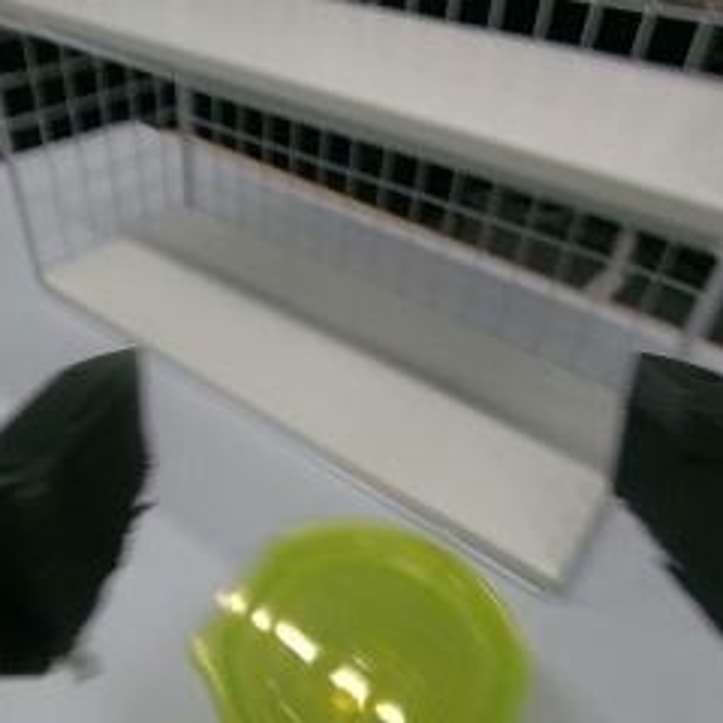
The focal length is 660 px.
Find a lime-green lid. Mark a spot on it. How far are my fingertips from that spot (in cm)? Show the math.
Where the fingertips would meet: pixel (367, 399), depth ≈ 11.2 cm
Lime-green lid: pixel (363, 634), depth ≈ 23.4 cm
Ahead = object depth − fingertip depth = 23.4 − 11.2 = 12.2 cm
Right of the fingertips ≈ 0.8 cm
Down from the fingertips ≈ 9.1 cm
Straight-line distance = √(ahead² + right² + down²) = √(12.2² + 0.8² + 9.1²) = 15.2 cm
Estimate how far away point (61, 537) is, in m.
0.067
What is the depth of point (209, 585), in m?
0.305
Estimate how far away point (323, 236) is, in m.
0.556
